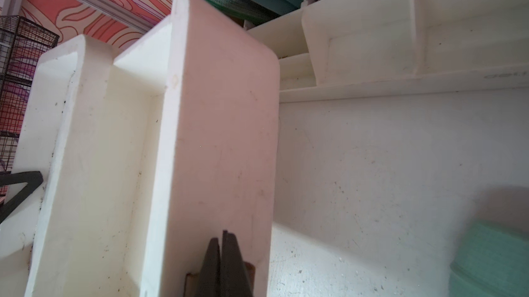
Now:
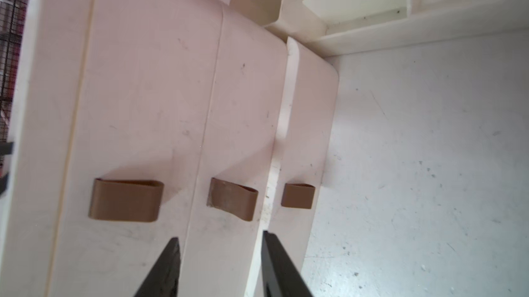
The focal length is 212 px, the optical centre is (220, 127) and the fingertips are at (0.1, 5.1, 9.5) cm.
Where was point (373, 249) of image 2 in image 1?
[311, 250]
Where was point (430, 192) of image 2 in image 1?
[341, 204]
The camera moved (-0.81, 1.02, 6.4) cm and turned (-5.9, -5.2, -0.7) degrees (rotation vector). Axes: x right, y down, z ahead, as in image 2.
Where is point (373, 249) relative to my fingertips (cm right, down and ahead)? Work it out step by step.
Match in image 1: (311, 250)
Lens distortion: small
Corrected for the turn = (311, 250) rotated by (5.9, 5.2, 0.7) degrees = (328, 228)
Parallax in x = 328 − 373 = -45 px
Pixels from centre = 328 − 220 = 108 px
Depth = (focal length × move right − pixels from centre × move ahead) / parallax = (212 × (-0.81) − 108 × 6.4) / (-45) = (-171.72 − 691.2) / (-45) = -862.92 / (-45) = 19.2 cm
Right of the camera ≈ 13.9 cm
Down from the camera ≈ 10.4 cm
Offset = (right, down, depth) − fingertips = (13.9, 10.4, 19.2) − (0.1, 5.1, 9.5) = (13.8, 5.3, 9.7) cm
Would closing now pinch that exact spot? no
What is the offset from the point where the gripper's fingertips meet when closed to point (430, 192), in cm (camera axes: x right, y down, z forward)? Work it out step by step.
Match in image 1: (341, 204)
Lens distortion: small
Corrected for the turn = (341, 204) rotated by (5.9, 5.2, 0.7) degrees = (363, 185)
Parallax in x = 363 − 430 = -67 px
Pixels from centre = 363 − 220 = 143 px
Depth = (focal length × move right − pixels from centre × move ahead) / parallax = (212 × (-0.81) − 143 × 6.4) / (-67) = (-171.72 − 915.2) / (-67) = -1086.92 / (-67) = 16.2 cm
Right of the camera ≈ 16.1 cm
Down from the camera ≈ 4.7 cm
Offset = (right, down, depth) − fingertips = (16.1, 4.7, 16.2) − (0.1, 5.1, 9.5) = (16.0, -0.4, 6.7) cm
Would closing now pinch that exact spot? no
